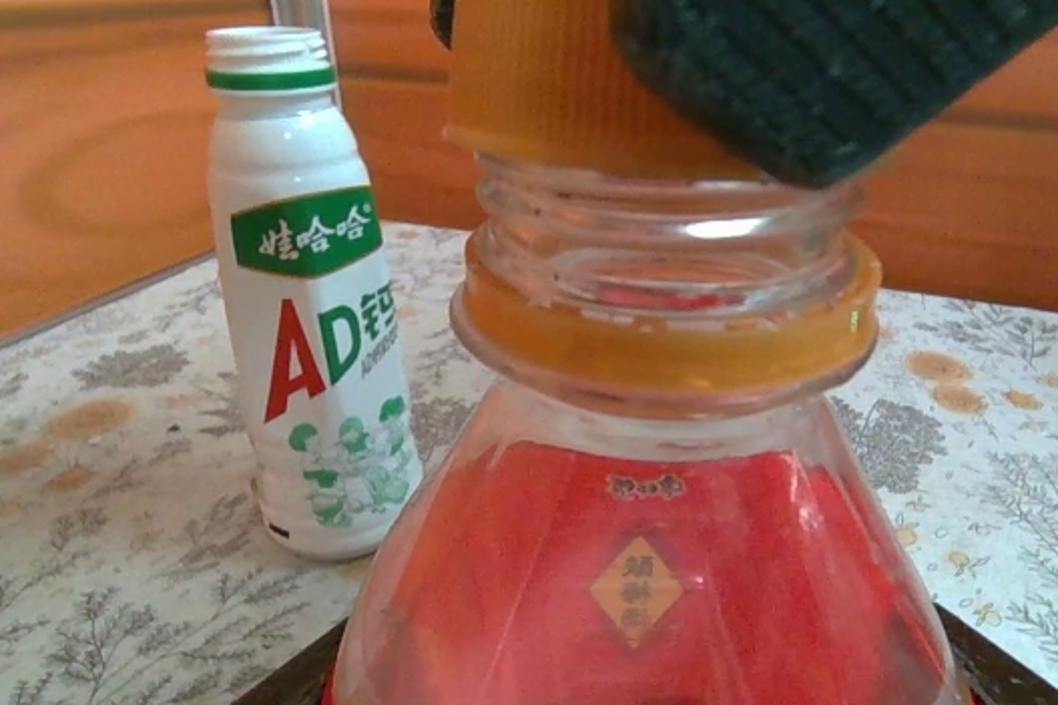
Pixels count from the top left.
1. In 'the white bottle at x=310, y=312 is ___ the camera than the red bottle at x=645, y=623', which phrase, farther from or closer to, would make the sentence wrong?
Closer to
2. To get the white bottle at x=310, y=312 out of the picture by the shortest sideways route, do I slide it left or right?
Left
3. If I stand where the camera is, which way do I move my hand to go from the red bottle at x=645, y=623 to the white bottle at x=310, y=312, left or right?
Left
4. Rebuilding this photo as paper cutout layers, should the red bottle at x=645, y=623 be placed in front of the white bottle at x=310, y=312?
Yes
